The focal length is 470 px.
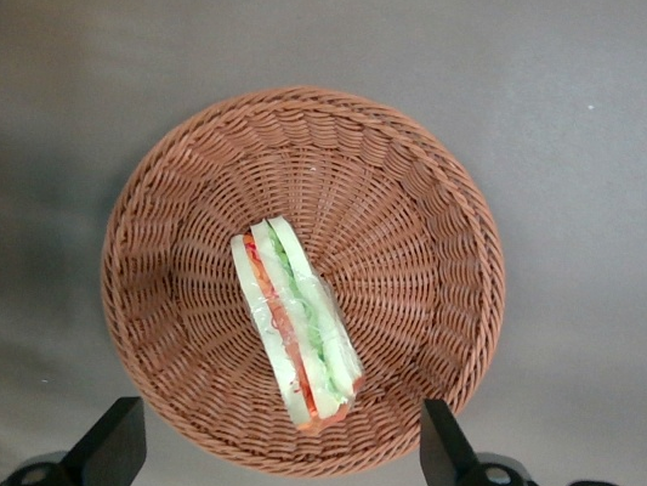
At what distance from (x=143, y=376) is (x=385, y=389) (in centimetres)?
19.2

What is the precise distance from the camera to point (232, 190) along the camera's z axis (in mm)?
370

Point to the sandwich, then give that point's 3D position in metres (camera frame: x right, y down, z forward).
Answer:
(295, 327), at (-0.018, 0.054, 0.300)

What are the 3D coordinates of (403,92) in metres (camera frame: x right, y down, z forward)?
(0.060, -0.113, 0.358)

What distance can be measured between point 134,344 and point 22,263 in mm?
138

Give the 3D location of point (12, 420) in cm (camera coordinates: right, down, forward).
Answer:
(-29.4, 16.8, 43.6)

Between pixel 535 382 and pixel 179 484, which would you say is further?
pixel 179 484

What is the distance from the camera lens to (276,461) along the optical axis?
36.5cm

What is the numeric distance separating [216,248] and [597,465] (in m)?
0.379

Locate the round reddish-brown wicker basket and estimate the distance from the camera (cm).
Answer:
(172, 199), 35.9 cm

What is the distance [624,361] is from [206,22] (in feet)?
1.410

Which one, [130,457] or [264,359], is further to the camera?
[264,359]

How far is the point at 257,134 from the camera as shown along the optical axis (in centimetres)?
34.3

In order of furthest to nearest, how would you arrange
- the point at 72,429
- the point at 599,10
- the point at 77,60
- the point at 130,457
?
1. the point at 72,429
2. the point at 77,60
3. the point at 599,10
4. the point at 130,457

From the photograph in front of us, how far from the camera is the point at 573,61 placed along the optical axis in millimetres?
346

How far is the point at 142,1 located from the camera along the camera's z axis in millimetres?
357

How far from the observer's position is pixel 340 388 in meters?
0.278

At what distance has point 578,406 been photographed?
39.7 centimetres

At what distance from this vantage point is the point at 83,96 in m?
0.373
